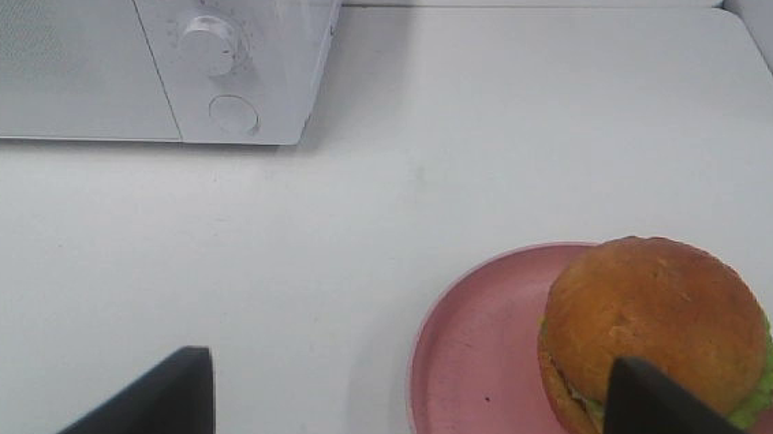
Question: Is the pink plate located at x=478, y=418 less than 40 cm away from the gripper tips or not? Answer in JSON.
Answer: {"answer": true}

